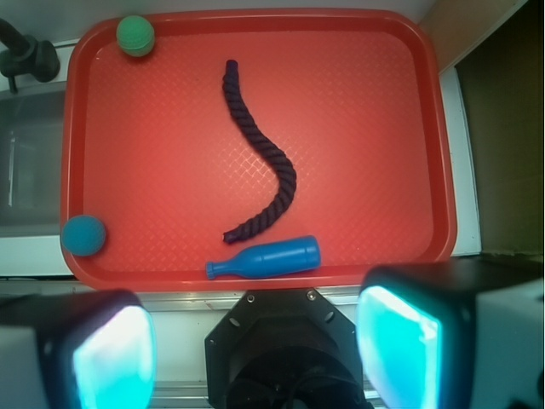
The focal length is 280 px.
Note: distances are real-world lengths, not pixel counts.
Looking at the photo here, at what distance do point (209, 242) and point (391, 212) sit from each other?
19.4 cm

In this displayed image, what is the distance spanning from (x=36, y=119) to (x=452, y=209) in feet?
1.563

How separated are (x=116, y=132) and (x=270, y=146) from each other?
16.8cm

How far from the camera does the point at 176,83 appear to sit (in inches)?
11.97

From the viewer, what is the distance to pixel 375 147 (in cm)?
30.1

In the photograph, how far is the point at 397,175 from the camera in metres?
0.299

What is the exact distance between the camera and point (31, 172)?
30.4 centimetres

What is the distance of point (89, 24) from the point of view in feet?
0.977

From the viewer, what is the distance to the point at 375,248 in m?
0.291

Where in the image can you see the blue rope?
(265, 146)

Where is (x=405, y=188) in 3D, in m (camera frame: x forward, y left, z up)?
(0.298, -0.158, 0.021)

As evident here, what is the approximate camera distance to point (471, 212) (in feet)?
0.998

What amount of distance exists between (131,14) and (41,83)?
0.451 ft

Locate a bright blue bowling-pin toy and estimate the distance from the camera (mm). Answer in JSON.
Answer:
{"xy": [268, 258], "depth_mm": 268}

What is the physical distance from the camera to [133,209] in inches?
11.50

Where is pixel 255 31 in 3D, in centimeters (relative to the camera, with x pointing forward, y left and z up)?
(31.0, 0.4, 20.0)
